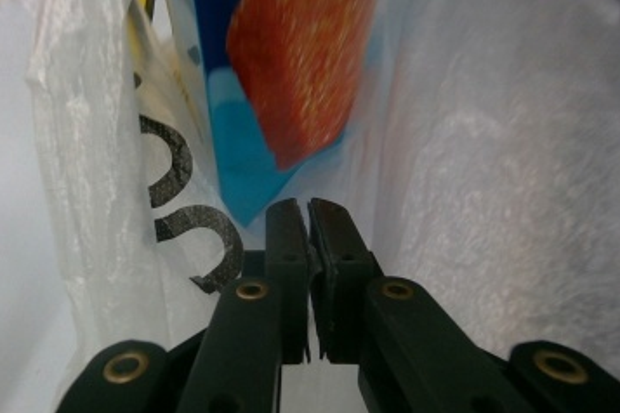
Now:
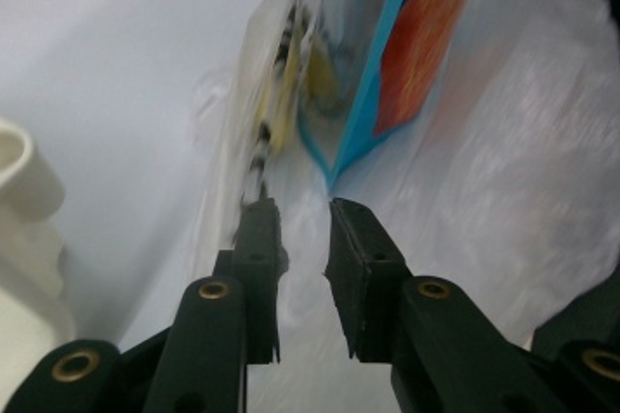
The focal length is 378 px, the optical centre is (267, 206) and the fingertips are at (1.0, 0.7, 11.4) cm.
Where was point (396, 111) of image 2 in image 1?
[303, 139]
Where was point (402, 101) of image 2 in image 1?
[305, 126]
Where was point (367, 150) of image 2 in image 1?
[280, 186]
